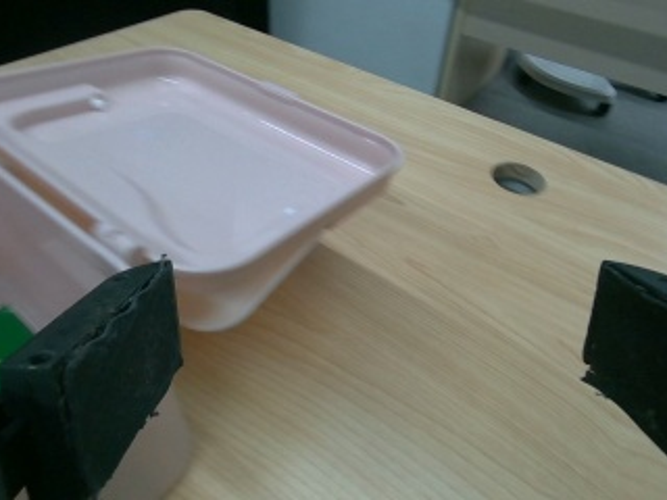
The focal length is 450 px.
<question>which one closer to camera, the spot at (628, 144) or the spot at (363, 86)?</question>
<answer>The spot at (363, 86)</answer>
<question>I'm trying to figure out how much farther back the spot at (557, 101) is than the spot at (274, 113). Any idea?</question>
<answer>1372mm</answer>
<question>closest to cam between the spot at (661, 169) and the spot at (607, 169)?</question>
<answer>The spot at (607, 169)</answer>
